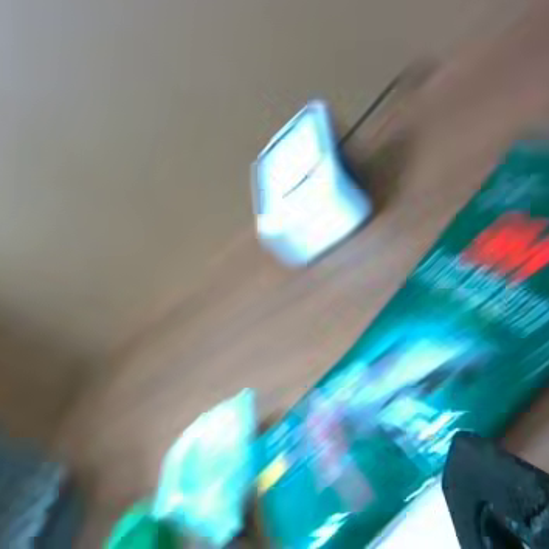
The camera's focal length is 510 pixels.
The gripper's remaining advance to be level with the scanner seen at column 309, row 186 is 0.383 metres.
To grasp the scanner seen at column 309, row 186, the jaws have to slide right.
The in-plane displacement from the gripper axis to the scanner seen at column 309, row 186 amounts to 0.095 metres right and 0.054 metres down.
